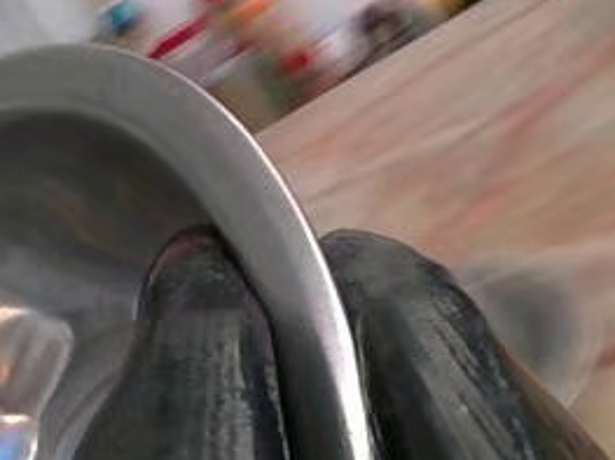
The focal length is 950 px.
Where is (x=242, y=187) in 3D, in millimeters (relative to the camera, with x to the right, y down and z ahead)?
(-6, -4, 87)

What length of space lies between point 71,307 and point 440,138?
650mm

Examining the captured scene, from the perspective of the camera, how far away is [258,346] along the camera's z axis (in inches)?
2.87

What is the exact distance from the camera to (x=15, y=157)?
126 millimetres

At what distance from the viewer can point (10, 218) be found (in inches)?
5.30

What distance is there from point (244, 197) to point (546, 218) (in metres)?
0.49

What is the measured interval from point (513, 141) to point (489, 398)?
640mm

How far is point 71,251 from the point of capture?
0.451ft

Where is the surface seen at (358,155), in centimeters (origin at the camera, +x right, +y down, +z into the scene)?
(4.2, -6.5, 83.7)

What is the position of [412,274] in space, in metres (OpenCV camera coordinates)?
(0.009, 0.004, 0.082)

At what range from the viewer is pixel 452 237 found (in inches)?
23.68

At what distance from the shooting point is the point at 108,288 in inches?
5.57

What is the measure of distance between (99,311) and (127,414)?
82 mm

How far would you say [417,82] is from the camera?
936 mm

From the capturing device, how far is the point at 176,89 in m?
0.10

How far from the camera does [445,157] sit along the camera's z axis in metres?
0.73
